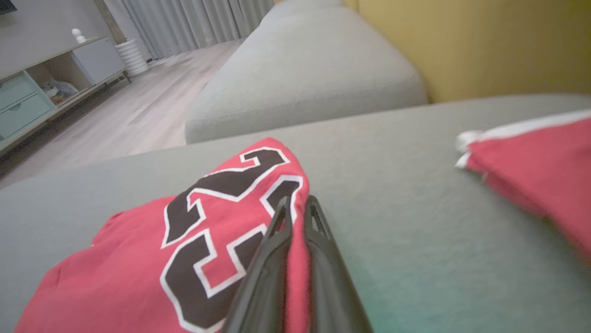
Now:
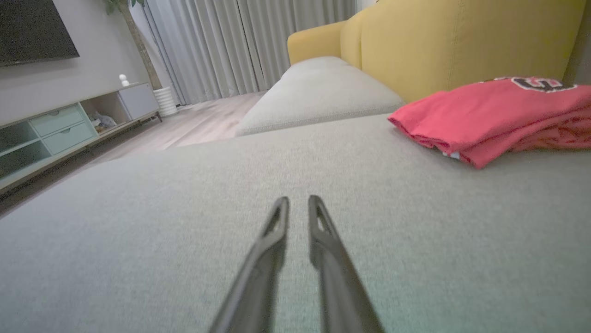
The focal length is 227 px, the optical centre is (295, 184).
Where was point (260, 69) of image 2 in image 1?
[239, 10]
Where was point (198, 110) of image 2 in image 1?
[171, 66]
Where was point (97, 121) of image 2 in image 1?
[54, 90]
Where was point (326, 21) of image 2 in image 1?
out of view
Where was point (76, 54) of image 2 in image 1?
[13, 8]
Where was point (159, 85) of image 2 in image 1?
[123, 37]
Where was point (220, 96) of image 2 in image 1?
[195, 46]
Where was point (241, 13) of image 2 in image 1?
out of view
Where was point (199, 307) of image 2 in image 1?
out of view
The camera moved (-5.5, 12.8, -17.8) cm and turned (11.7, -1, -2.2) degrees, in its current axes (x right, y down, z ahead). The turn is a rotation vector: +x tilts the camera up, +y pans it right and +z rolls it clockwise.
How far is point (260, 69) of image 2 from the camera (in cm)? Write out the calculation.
Match in image 1: (239, 10)
Lens distortion: small
Without the rotation = (239, 10) rotated by (-11.7, 1, 2.2) degrees = (255, 73)
Shift in x = 255 − 260 = -5 px, too small to triangulate
Estimated depth ≈ 351.6 cm
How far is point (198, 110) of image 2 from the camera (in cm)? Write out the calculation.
Match in image 1: (171, 66)
Lens distortion: small
Without the rotation = (171, 66) rotated by (-11.7, 1, 2.2) degrees = (189, 117)
Shift in x = 189 − 198 = -9 px, too small to triangulate
Estimated depth ≈ 310.4 cm
